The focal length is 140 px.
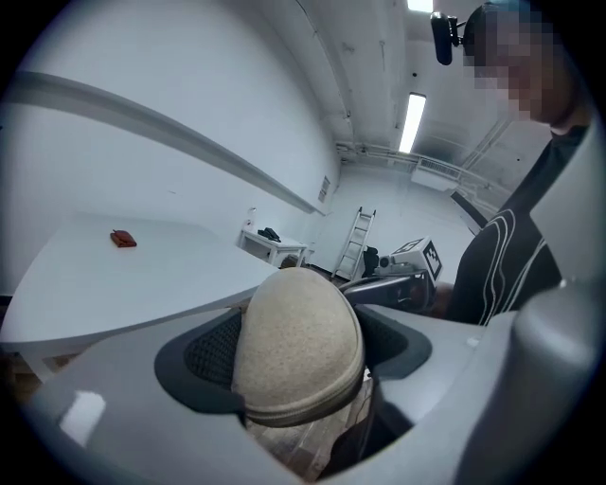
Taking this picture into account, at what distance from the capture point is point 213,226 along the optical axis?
1306 mm

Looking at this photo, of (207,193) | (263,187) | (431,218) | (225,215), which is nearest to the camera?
(207,193)

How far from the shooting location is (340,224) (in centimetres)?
362.5

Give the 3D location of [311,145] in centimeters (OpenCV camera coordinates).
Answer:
(15.0, -157.4, 207.8)

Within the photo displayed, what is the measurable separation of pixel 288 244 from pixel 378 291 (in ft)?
4.93

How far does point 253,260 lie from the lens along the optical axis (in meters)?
0.79

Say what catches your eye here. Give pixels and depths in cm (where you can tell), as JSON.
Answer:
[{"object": "case", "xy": [297, 346]}, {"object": "ladder", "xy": [359, 242], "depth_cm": 338.1}]

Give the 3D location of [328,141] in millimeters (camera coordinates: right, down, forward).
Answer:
(506, -2006, 2504)

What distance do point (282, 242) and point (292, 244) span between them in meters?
0.12

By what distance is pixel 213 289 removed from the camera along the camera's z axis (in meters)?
0.39

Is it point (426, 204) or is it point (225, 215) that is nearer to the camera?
point (225, 215)

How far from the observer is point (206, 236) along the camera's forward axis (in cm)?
91.3

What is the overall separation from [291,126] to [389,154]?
7.950 ft

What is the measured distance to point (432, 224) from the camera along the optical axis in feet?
9.07

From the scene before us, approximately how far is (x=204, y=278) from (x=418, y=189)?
170.90 inches

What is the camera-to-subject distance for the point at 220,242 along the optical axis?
883mm

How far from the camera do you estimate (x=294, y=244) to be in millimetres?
1795

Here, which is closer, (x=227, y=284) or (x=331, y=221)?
(x=227, y=284)
